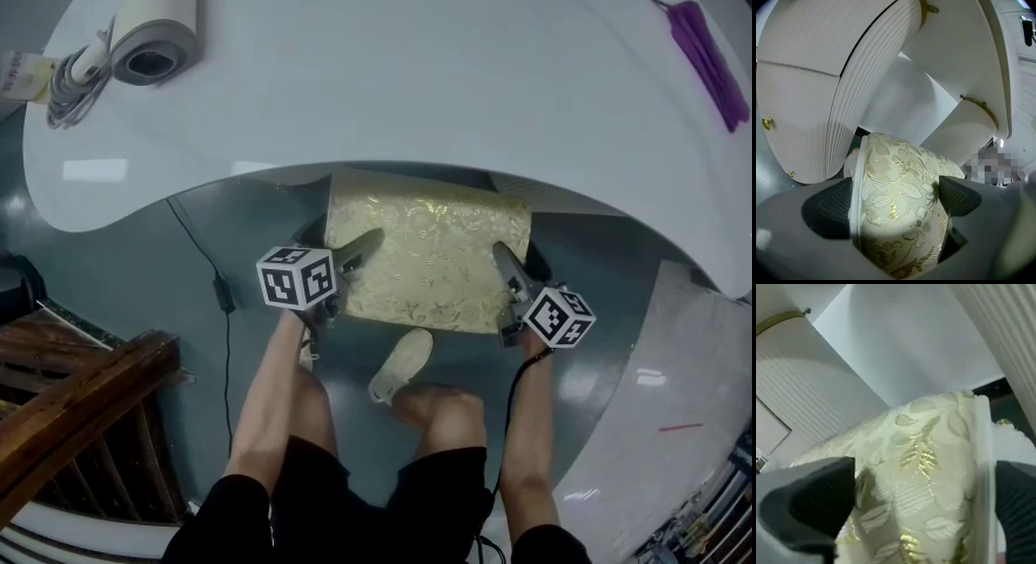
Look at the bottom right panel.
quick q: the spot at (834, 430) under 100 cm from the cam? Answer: Yes.
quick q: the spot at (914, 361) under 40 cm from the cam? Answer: No.
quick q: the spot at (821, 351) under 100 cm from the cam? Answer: Yes.
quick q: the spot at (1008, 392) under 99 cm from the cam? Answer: Yes.
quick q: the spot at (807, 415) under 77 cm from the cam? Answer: Yes.
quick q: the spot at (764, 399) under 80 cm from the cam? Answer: Yes.
